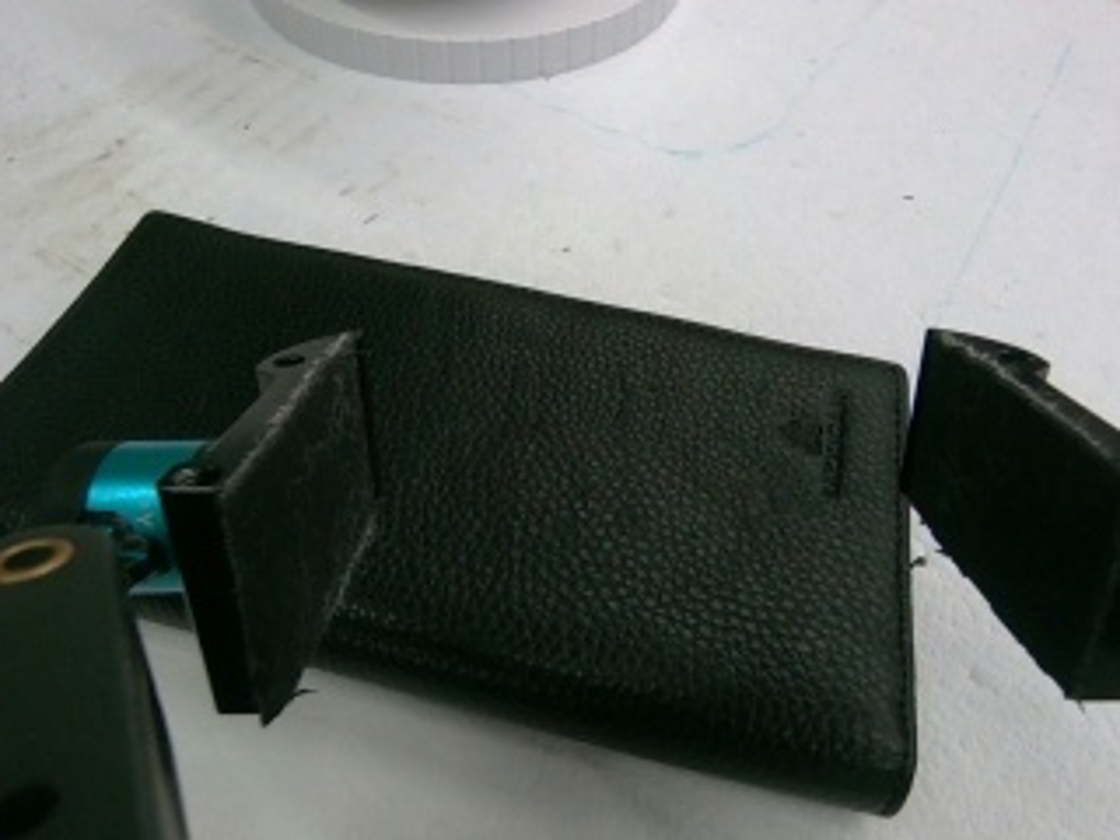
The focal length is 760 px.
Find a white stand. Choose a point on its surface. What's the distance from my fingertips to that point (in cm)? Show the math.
Where the fingertips would meet: at (640, 463), depth ≈ 11.2 cm
White stand: at (460, 43), depth ≈ 24.4 cm
Forward = object depth − fingertip depth = 24.4 − 11.2 = 13.2 cm
Right of the fingertips ≈ -4.7 cm
Down from the fingertips ≈ -12.8 cm
Distance = √(forward² + right² + down²) = √(13.2² + (-4.7)² + (-12.8)²) = 19.0 cm
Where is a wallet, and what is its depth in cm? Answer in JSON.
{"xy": [628, 579], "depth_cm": 13.4}
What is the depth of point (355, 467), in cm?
9.9
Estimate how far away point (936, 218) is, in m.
0.22
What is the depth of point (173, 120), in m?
0.23
